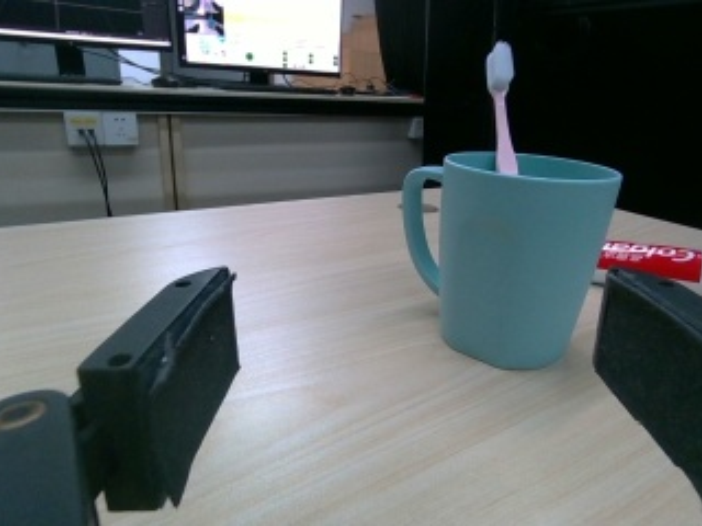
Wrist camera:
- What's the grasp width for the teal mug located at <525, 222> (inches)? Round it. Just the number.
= 4
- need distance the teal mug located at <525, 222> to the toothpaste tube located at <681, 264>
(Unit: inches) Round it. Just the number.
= 7
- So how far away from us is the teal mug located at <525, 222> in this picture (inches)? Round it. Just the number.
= 8
